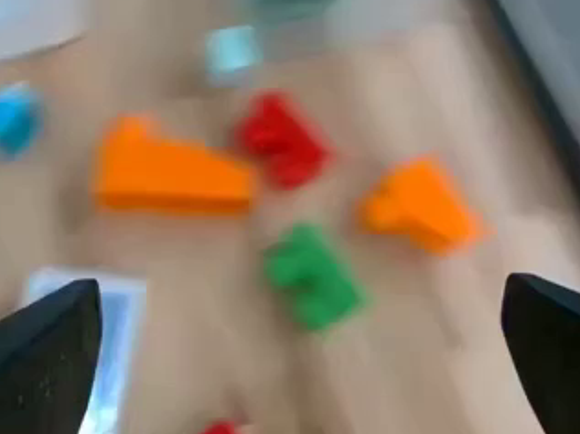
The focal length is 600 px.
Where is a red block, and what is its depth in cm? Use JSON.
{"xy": [282, 138], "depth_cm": 39.1}
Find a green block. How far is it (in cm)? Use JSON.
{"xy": [308, 271], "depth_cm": 36.3}
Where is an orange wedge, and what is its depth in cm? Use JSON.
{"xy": [167, 173], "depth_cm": 36.6}
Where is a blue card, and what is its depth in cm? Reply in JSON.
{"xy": [114, 358], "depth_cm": 33.7}
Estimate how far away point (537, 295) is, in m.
0.096
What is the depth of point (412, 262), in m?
0.401
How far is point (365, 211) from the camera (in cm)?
39.7
